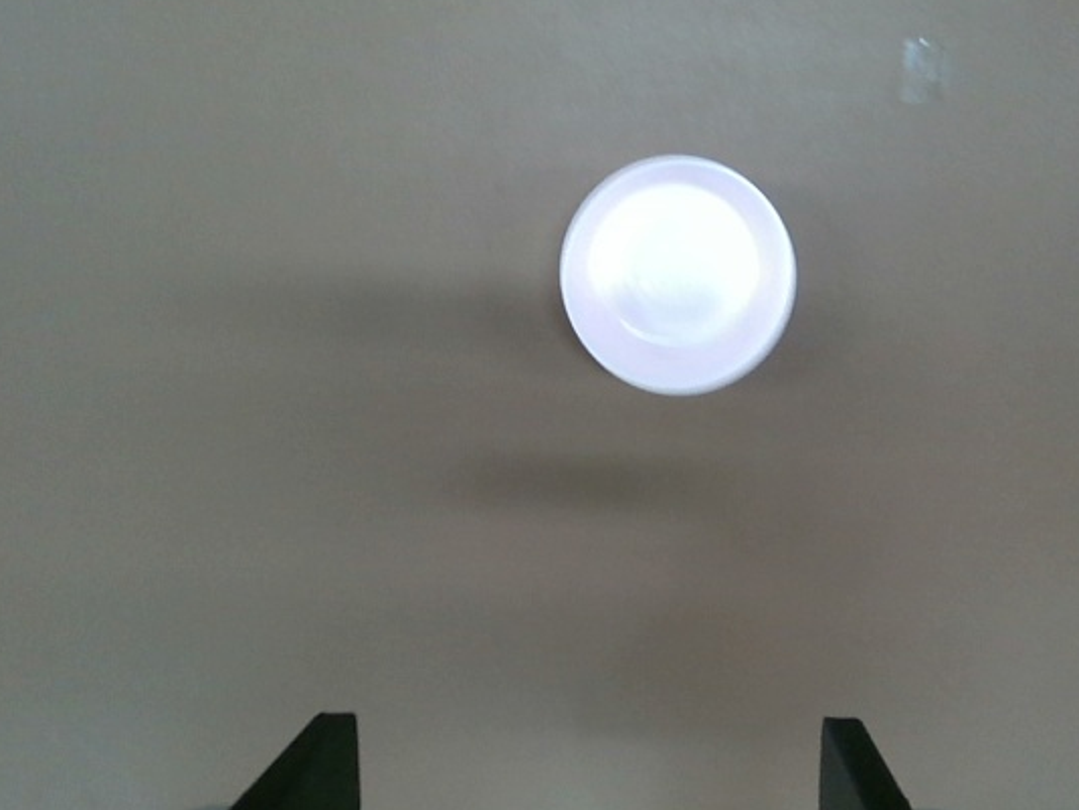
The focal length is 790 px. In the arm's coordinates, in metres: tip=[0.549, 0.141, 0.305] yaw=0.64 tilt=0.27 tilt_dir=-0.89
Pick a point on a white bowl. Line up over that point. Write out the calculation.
White bowl: pixel (679, 253)
Where the gripper would land: (617, 368)
Offset right in the picture ≈ 0.036 m
Offset up in the picture ≈ 0.055 m
Picture right, in the arm's axes = (cos(yaw), sin(yaw)) = (cos(0.64), sin(0.64)) = (0.802, 0.597)
Picture up, in the arm's axes = (-sin(yaw), cos(yaw)) = (-0.597, 0.802)
Move = offset right · picture right + offset up · picture up = 0.036 · (0.802, 0.597) + 0.055 · (-0.597, 0.802) = (-0.004, 0.066) m
New position = tip + move = (0.549, 0.141) + (-0.004, 0.066) = (0.545, 0.207) m
Distance to move = √((-0.004)² + 0.066²) = 0.066 m
Already lined up (within 0.02 m)? 0.066 ≥ 0.02, so no
